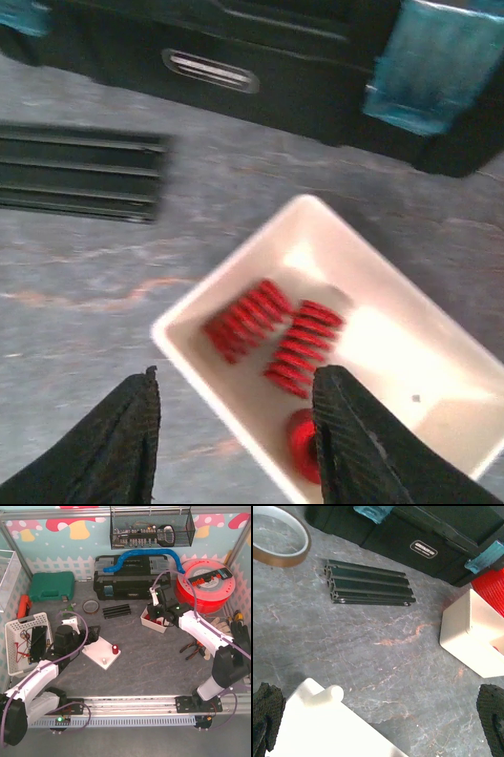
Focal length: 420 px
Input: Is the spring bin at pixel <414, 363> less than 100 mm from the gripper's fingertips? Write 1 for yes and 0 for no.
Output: 0
